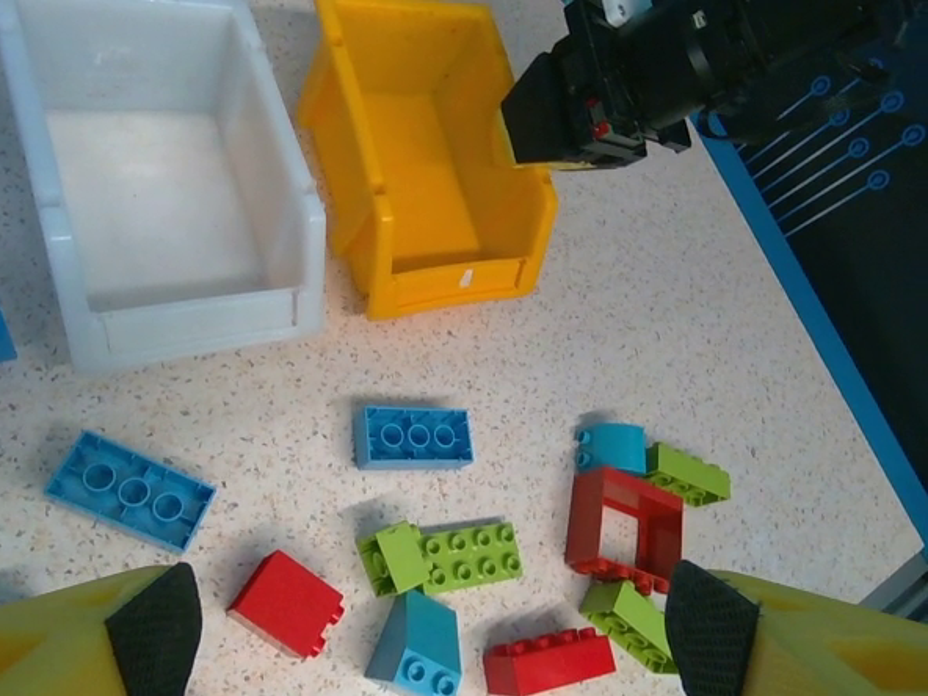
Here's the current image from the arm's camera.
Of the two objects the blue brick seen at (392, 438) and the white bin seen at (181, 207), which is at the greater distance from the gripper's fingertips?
The white bin
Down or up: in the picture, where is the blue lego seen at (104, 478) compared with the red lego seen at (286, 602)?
Up
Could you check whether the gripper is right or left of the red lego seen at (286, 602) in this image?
Right
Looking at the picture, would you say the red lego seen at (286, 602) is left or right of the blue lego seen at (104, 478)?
Right
